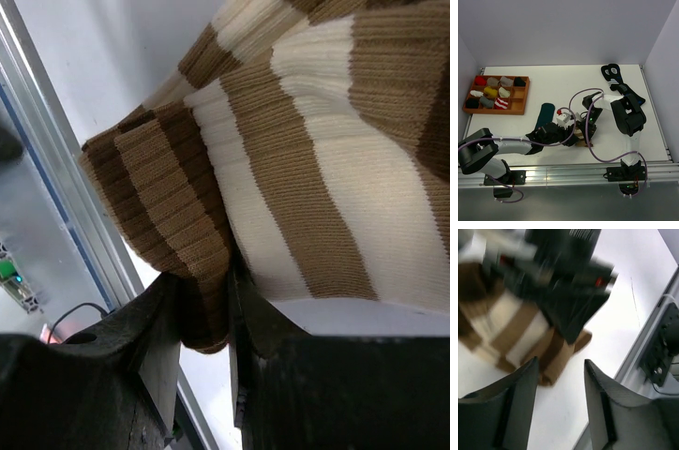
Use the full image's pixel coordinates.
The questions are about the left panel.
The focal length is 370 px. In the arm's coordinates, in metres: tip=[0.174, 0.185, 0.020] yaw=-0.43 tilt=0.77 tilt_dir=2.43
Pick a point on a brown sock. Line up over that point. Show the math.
Brown sock: at (334, 160)
Where the gripper would land: (218, 260)
Error right in the picture: about 0.041 m
Error up in the picture: about 0.063 m
Picture right, in the arm's axes = (cos(yaw), sin(yaw)) = (cos(-0.43), sin(-0.43)) = (0.909, -0.417)
Picture up, in the arm's axes = (-sin(yaw), cos(yaw)) = (0.417, 0.909)
Move = error right * picture right + error up * picture up = 0.041 * (0.909, -0.417) + 0.063 * (0.417, 0.909) = (0.064, 0.040) m
Target = tip + move = (0.174, 0.185) + (0.064, 0.040) = (0.238, 0.225) m
Distance to move = sqrt(0.064^2 + 0.040^2) = 0.075 m
Lined up before the move (within 0.02 m)? 0.075 >= 0.02, so no
